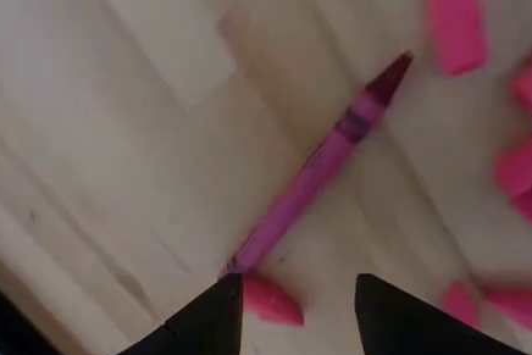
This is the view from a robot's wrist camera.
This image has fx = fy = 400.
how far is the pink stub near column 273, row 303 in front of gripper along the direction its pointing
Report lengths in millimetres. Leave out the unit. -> 21
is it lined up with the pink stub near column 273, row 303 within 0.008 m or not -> no
